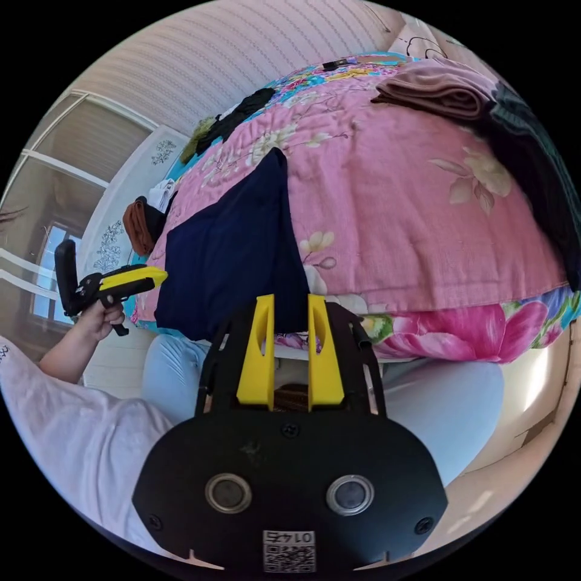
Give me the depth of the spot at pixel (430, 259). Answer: Somewhere near 113mm.
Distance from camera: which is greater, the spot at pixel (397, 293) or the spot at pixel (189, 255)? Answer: The spot at pixel (189, 255) lies farther out.
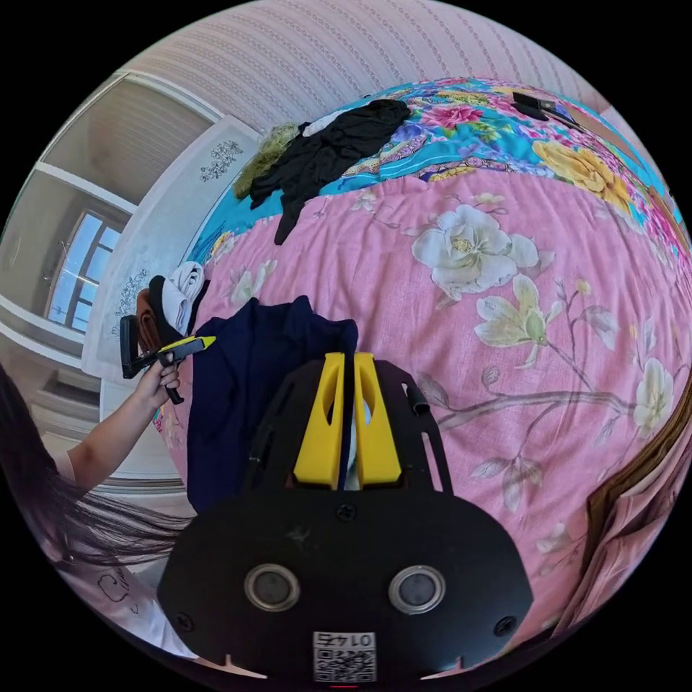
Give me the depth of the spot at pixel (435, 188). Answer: Somewhere near 195mm.
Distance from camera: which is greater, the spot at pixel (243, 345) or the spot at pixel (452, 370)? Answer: The spot at pixel (243, 345) lies farther out.
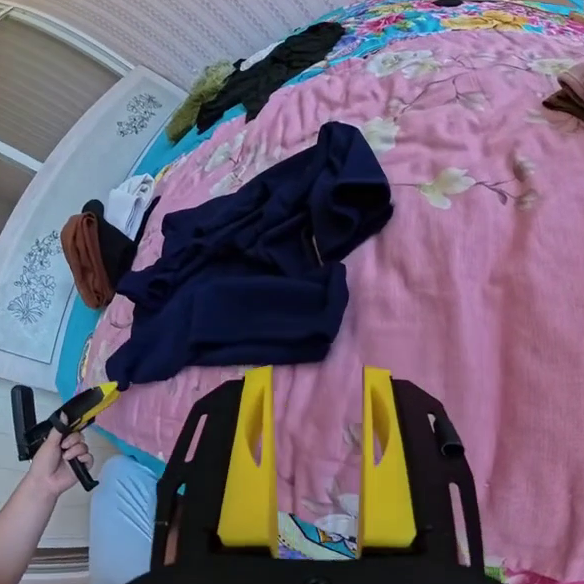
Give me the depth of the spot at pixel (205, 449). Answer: Somewhere near 72mm.
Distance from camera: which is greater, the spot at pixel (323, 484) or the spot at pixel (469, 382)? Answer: The spot at pixel (323, 484) lies farther out.
